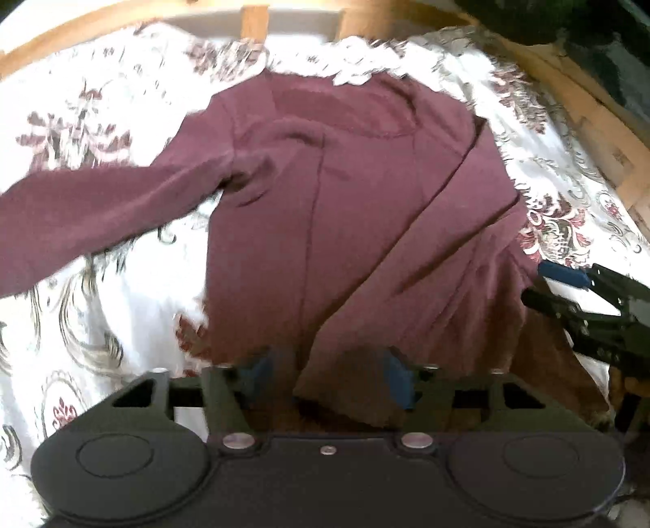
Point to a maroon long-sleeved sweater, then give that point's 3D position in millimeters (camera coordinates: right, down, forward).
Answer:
[345, 195], at (18, -92, 318)

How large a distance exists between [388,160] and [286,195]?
6.00 inches

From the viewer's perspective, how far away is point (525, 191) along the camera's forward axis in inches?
14.83

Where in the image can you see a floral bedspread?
[81, 308]

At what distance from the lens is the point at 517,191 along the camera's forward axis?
37.0cm

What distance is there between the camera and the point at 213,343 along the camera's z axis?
0.210 meters

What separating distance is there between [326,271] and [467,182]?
247mm

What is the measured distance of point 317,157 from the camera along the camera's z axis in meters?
0.333

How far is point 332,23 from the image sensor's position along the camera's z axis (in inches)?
18.06

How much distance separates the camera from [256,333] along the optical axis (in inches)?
8.73

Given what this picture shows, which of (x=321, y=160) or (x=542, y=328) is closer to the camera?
(x=542, y=328)

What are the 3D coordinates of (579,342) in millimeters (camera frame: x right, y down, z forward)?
(203, 49, 181)

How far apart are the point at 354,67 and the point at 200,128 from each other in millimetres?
327

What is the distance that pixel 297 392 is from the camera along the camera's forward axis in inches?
7.96

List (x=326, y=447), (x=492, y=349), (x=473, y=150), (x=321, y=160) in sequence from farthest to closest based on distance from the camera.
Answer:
(x=473, y=150) → (x=321, y=160) → (x=492, y=349) → (x=326, y=447)

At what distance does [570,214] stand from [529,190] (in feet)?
0.251

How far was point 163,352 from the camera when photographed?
0.650ft

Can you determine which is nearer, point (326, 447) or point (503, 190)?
point (326, 447)

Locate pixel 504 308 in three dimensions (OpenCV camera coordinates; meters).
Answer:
(0.176, 0.027, 0.269)
